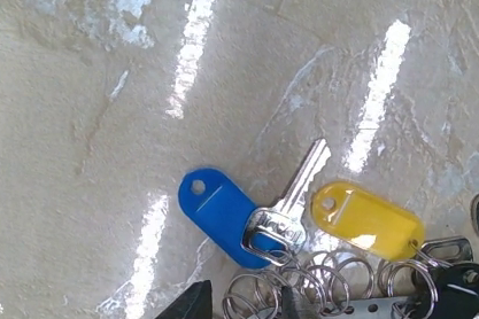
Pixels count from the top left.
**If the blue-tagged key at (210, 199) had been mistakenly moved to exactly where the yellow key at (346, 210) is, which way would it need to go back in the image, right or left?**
left

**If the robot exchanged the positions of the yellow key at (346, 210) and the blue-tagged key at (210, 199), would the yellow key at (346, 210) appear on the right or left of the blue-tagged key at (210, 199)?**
left

